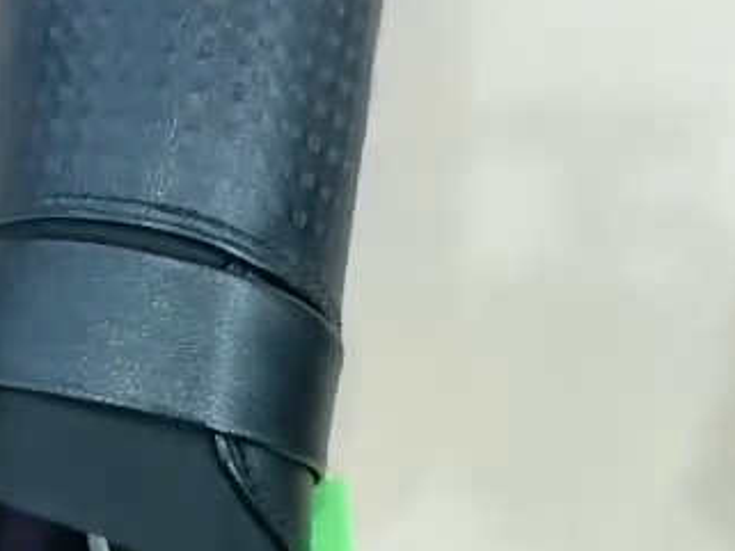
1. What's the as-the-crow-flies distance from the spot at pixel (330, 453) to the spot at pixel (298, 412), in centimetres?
21.3cm
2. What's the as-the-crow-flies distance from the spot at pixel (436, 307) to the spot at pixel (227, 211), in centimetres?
20.5cm
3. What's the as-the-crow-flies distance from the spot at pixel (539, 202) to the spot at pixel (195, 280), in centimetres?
21.5cm
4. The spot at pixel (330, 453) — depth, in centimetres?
32.1cm
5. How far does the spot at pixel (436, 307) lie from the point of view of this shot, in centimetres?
31.0cm
